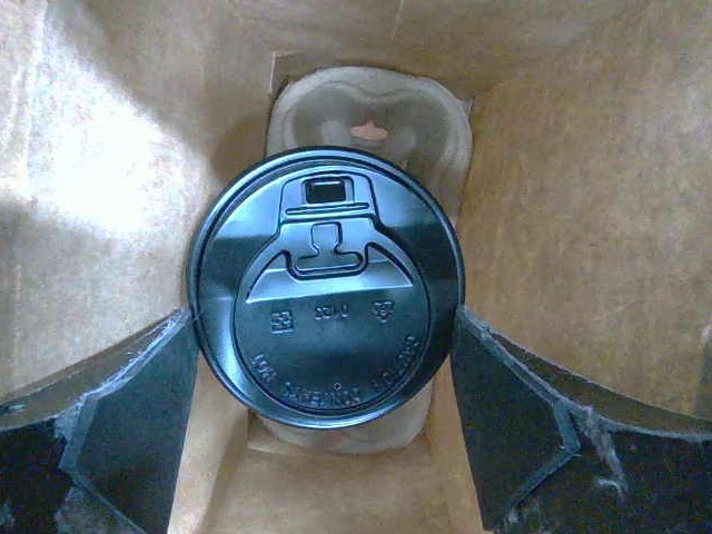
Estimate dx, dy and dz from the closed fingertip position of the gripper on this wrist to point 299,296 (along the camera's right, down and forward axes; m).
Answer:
(-0.005, -0.009, -0.021)

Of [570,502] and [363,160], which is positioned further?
[363,160]

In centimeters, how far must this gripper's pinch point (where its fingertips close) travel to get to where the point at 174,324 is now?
4.9

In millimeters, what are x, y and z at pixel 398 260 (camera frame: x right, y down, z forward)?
(11, -2, 130)

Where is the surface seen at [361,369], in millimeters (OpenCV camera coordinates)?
(1, 28, 131)

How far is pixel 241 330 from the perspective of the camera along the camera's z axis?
0.127m

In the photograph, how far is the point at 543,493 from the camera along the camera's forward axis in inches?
2.54

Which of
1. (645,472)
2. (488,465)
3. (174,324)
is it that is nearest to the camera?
(645,472)

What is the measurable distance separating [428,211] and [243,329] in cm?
5.9

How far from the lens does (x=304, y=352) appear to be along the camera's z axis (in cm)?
12.9

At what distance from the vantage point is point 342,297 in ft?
0.422

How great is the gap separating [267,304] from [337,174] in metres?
0.039

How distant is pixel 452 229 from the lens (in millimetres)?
132

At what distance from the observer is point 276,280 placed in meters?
0.127

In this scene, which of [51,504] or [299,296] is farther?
[299,296]

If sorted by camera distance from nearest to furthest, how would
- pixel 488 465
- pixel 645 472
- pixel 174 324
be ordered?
1. pixel 645 472
2. pixel 488 465
3. pixel 174 324

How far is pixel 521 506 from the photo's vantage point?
0.237 ft

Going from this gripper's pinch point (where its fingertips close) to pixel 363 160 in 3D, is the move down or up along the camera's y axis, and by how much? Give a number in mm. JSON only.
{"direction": "up", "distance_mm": 45}

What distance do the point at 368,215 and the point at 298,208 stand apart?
19mm

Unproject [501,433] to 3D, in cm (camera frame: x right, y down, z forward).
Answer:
(2.4, 2.7, 8.0)

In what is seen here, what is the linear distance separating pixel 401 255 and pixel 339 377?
37 mm

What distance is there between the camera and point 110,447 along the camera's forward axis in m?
0.064

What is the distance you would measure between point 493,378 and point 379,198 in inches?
2.23

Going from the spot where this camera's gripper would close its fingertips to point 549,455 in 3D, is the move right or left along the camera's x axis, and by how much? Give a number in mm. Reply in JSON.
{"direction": "right", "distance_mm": 34}

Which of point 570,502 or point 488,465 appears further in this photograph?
point 488,465

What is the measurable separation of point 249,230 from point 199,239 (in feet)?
0.044

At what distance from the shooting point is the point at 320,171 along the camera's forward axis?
127mm
